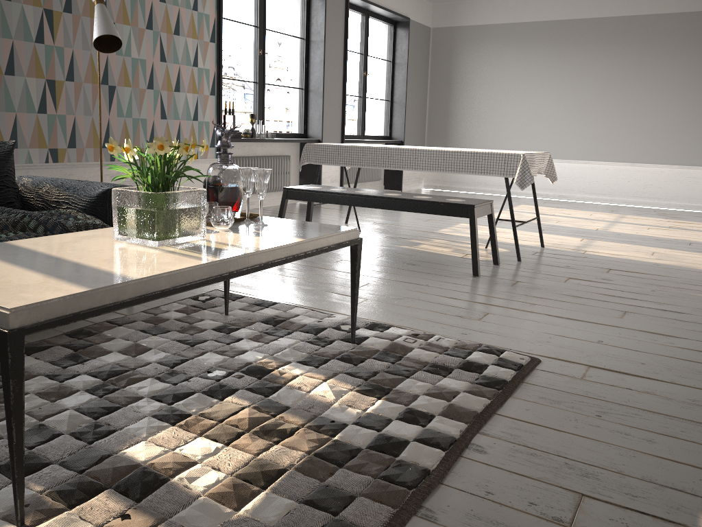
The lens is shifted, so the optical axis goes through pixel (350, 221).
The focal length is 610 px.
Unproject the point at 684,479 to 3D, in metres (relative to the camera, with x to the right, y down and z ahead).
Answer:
(0.89, 0.69, 1.63)

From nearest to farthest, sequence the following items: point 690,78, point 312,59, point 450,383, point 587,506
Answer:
1. point 587,506
2. point 450,383
3. point 312,59
4. point 690,78

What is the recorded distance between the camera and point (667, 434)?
6.14 ft

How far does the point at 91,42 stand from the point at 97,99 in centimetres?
42

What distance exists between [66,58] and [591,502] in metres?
4.42

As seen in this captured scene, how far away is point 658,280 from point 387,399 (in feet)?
8.99

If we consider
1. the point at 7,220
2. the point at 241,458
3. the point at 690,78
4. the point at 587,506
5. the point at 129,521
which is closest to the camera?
the point at 129,521

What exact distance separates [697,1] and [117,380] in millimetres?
8684

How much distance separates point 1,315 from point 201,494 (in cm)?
62

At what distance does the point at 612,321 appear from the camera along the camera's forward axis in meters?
3.03

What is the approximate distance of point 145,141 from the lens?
203 inches

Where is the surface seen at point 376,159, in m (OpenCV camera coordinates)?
(0.20, -0.50, 4.87)

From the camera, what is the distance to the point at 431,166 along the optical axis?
464cm

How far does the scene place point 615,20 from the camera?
8.50 m

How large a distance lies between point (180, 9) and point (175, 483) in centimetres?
471

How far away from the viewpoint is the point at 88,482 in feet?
4.87

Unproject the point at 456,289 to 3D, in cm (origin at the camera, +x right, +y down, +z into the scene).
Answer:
(61, 40, 354)

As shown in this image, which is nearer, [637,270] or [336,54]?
[637,270]

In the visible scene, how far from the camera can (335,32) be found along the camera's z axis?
7.48 m

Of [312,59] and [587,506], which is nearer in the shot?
[587,506]

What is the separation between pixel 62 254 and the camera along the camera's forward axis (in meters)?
1.76

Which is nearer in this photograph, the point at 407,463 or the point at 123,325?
the point at 407,463

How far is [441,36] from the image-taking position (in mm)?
9821
